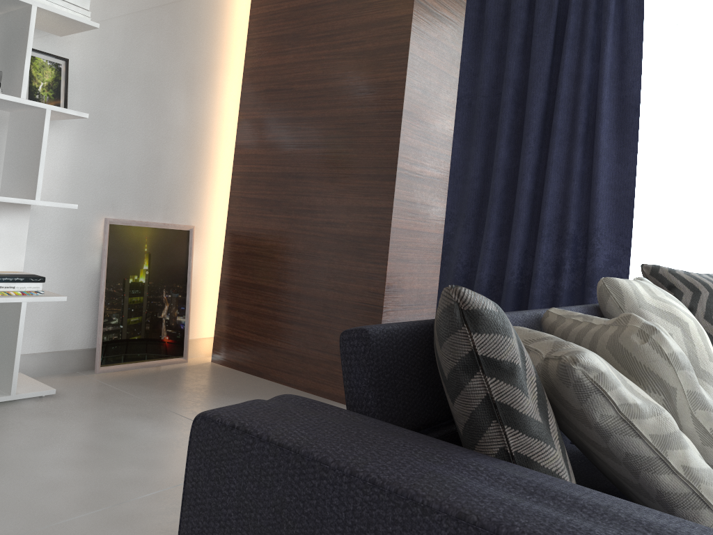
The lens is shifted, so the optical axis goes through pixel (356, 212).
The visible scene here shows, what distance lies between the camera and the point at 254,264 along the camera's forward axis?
10.1 feet

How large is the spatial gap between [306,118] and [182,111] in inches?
26.3

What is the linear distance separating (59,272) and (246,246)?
0.87m

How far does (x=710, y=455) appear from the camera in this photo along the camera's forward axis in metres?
1.07

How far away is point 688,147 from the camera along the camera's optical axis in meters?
3.52

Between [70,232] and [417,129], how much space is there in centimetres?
159

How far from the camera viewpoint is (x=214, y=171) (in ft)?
10.8

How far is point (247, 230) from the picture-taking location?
10.3ft

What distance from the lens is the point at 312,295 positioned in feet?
9.31

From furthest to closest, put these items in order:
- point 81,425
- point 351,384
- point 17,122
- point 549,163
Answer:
point 549,163
point 17,122
point 81,425
point 351,384

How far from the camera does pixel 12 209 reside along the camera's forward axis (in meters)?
2.47

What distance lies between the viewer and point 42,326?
2626 millimetres

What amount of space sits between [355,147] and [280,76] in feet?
2.08

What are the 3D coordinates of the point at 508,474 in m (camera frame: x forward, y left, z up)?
(0.63, -0.16, -0.27)

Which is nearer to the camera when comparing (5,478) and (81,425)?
(5,478)

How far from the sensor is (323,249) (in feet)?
9.26

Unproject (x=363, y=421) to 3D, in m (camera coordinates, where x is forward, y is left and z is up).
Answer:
(0.79, -0.01, -0.27)

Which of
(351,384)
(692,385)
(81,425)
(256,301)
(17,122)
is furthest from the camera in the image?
(256,301)

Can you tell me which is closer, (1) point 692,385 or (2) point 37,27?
(1) point 692,385

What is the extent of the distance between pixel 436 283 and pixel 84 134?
68.6 inches

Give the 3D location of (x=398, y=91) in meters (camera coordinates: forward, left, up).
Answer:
(2.65, -0.18, 0.52)

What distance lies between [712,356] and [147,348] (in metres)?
2.38

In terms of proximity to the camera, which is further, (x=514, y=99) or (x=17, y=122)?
(x=514, y=99)
